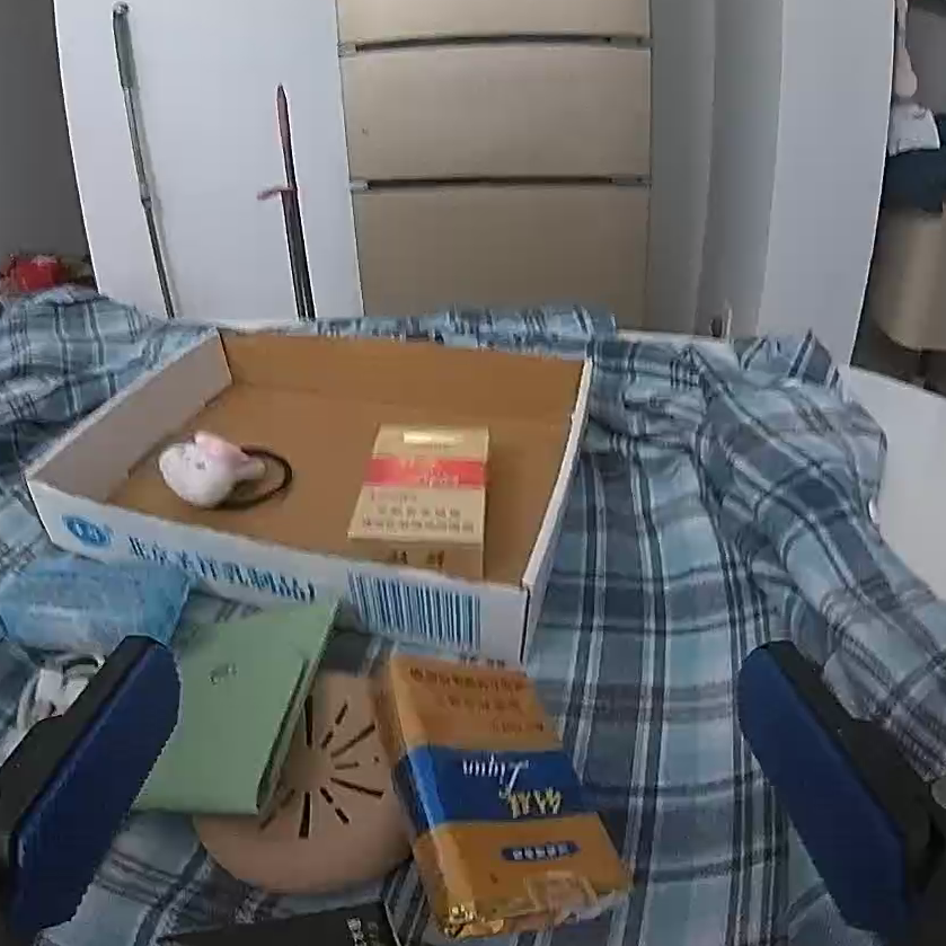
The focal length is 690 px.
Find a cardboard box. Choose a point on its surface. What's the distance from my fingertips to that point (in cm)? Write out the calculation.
Where the fingertips would meet: pixel (458, 638), depth ≈ 12.9 cm
Cardboard box: pixel (420, 505), depth ≈ 29.5 cm
Ahead = object depth - fingertip depth = 29.5 - 12.9 = 16.6 cm
Right of the fingertips ≈ -1.5 cm
Down from the fingertips ≈ -1.2 cm
Distance = √(ahead² + right² + down²) = √(16.6² + (-1.5)² + (-1.2)²) = 16.7 cm
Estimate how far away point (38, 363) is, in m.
0.455
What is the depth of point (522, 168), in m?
1.107
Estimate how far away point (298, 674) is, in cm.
21.3
